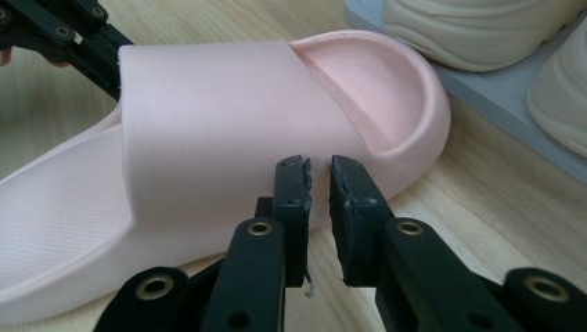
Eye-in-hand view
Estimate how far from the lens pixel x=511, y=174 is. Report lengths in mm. 141 mm
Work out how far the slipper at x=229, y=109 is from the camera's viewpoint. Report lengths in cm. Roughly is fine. 10 cm
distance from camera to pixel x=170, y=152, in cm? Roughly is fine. 9 cm
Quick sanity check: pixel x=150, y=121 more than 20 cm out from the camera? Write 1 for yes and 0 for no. 0
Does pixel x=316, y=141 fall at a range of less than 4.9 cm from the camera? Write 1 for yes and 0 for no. 0
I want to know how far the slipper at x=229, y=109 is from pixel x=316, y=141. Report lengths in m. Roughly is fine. 0.03 m
